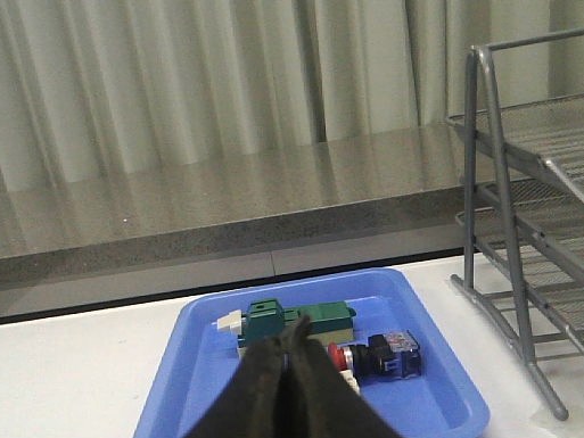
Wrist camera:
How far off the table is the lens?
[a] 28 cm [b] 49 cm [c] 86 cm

[a] 28 cm

